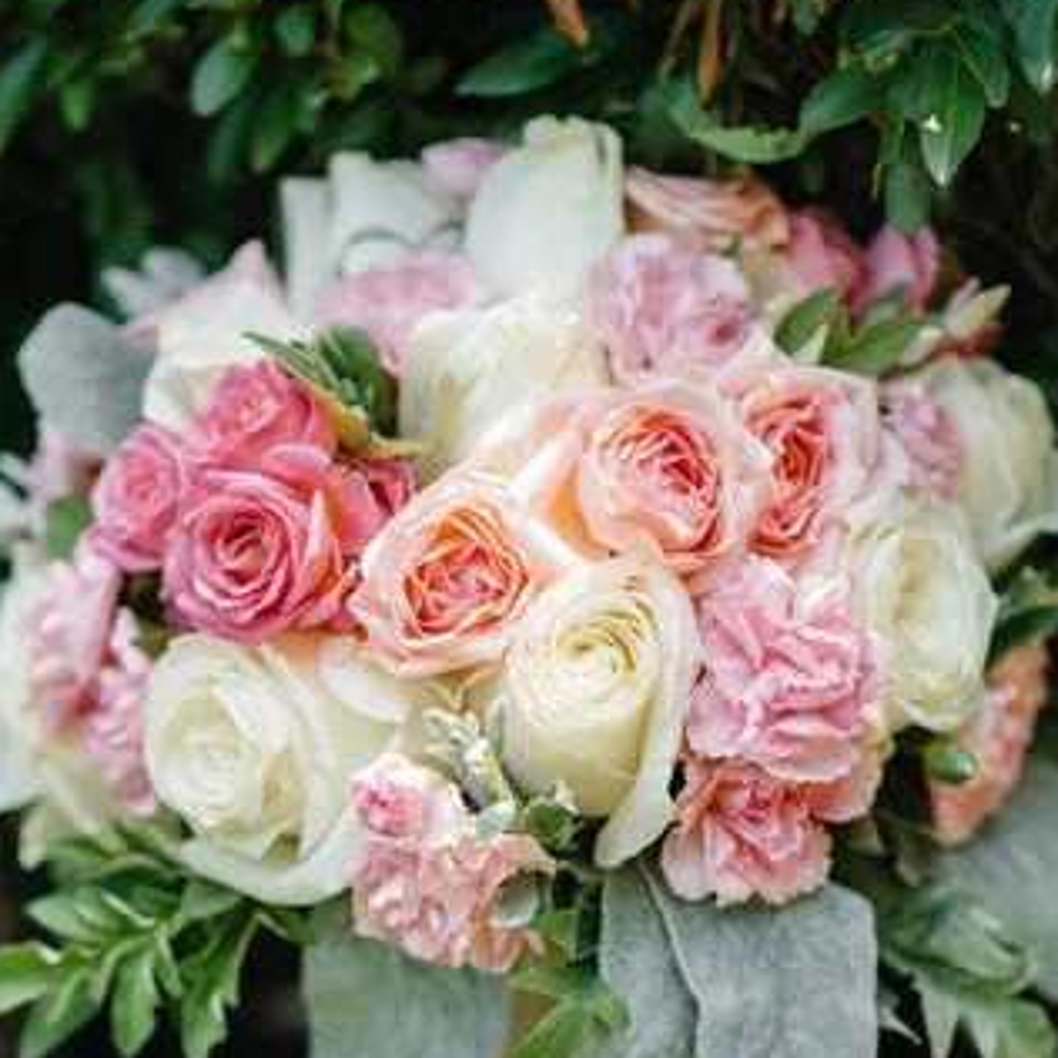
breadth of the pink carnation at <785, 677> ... 49 millimeters
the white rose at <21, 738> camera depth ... 753 millimeters
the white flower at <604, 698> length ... 63 millimeters
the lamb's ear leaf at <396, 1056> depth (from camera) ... 724 millimeters
